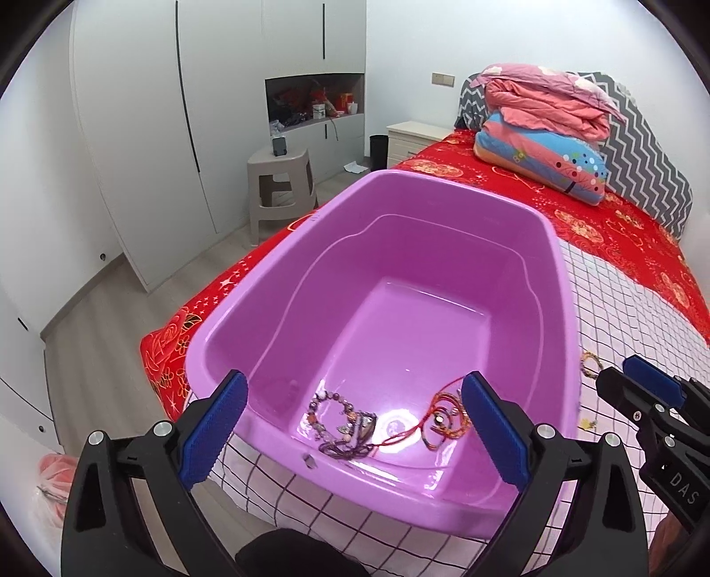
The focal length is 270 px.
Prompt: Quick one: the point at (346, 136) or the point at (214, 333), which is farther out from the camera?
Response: The point at (346, 136)

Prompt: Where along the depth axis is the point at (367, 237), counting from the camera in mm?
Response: 365 mm

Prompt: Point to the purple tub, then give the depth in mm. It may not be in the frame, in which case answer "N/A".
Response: (550, 275), 219 mm

